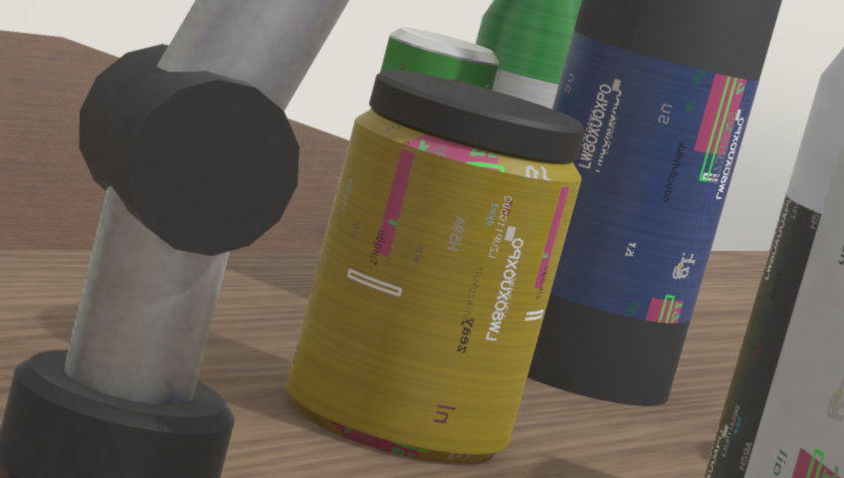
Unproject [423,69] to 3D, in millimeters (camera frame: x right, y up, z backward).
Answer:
(1, 78, -1095)

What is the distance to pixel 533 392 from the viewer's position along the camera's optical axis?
1.056 meters

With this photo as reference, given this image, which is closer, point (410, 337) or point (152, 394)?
point (152, 394)

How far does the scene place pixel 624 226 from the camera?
1063 mm

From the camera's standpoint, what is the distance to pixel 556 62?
1254mm

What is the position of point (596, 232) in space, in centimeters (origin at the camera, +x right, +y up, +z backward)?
(7.8, 0.3, -106.5)

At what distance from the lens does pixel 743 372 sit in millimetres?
695

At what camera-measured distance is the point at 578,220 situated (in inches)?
42.06

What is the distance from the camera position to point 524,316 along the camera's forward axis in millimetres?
894

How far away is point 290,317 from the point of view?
1.078 m

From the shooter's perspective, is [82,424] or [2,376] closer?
[82,424]

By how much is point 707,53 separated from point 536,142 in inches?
7.85

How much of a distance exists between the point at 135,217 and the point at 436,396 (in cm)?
19.9

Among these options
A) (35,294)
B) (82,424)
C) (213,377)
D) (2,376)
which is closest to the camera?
(82,424)

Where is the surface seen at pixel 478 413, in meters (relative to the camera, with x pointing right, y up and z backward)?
(0.021, -0.065, -0.893)

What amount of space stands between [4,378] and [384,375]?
0.139 meters

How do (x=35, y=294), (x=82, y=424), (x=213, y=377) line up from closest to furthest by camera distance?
(x=82, y=424) → (x=213, y=377) → (x=35, y=294)

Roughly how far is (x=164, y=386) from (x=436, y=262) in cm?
16.5

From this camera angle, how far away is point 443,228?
87.2 centimetres

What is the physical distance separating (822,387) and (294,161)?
0.195 meters

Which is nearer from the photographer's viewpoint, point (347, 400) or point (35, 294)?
point (347, 400)

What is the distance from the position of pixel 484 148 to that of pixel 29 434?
0.726ft

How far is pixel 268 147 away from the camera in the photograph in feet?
2.363
